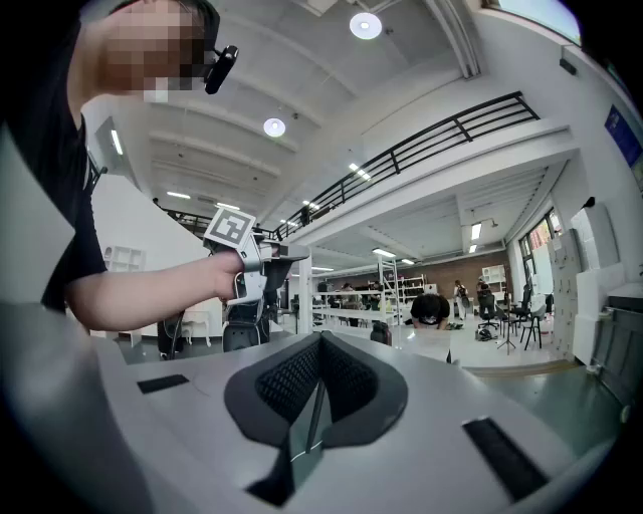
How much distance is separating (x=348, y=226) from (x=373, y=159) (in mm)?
1503

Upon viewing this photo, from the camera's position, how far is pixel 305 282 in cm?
365.3

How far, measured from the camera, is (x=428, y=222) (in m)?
2.946

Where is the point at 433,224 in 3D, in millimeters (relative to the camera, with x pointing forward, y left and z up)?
(3018, -2586, 798)

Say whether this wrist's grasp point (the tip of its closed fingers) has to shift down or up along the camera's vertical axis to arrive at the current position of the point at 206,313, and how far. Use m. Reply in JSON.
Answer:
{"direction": "down", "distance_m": 1.171}

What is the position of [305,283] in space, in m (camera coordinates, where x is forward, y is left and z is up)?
(3.647, 0.398, -0.611)

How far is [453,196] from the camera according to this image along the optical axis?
6.499ft

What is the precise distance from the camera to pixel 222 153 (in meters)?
3.995

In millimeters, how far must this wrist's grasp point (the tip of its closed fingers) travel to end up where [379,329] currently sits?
903

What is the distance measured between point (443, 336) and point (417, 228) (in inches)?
118.58

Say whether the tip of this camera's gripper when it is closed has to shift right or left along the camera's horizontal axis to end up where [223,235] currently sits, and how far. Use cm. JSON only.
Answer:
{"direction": "left", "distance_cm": 14.7}

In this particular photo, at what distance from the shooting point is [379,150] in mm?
2683

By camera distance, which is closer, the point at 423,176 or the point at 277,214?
the point at 423,176

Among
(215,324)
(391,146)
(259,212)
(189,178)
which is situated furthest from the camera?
(259,212)

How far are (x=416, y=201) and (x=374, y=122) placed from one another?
2.547m

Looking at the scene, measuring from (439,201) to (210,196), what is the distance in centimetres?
868.4

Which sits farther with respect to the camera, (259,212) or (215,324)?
(259,212)

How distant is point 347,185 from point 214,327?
4.544 metres

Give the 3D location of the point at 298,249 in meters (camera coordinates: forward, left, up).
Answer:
(0.295, 0.046, 0.018)

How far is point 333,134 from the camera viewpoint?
143.88 inches

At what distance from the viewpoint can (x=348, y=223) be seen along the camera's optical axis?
275.9 centimetres

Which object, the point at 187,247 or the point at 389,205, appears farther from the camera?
the point at 187,247

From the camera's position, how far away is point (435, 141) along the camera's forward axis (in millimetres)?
1763

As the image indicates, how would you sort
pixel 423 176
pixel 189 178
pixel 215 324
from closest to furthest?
pixel 423 176, pixel 215 324, pixel 189 178

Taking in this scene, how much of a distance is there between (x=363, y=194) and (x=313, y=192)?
394.3 cm

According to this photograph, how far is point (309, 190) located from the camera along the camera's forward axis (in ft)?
18.877

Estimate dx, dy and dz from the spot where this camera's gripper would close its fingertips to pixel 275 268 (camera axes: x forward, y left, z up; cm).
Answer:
(19.3, 8.7, 3.3)
